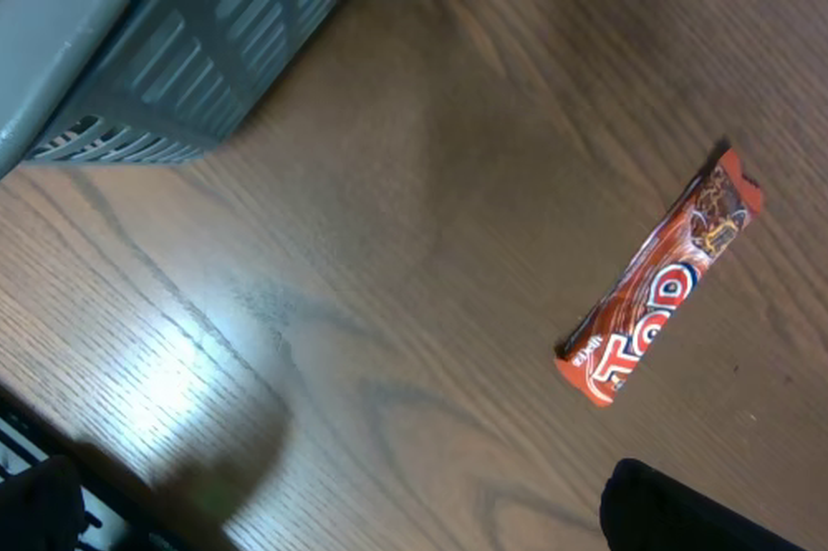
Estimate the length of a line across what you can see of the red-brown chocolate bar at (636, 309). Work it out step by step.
Actual span: about 17.7 cm
Edges: (576, 385), (743, 176)
Apparent span = sqrt((743 - 576)^2 + (385 - 176)^2) = 268 px
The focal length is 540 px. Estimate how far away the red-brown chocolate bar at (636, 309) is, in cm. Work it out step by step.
Distance from the camera = focal length * actual span / apparent span = 540 * 17.7 / 268 = 35.7 cm
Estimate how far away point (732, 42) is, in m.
0.350
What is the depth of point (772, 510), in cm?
38.6
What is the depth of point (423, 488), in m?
0.387
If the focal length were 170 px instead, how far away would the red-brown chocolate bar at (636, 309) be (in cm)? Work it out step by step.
Distance from the camera = focal length * actual span / apparent span = 170 * 17.7 / 268 = 11.2 cm
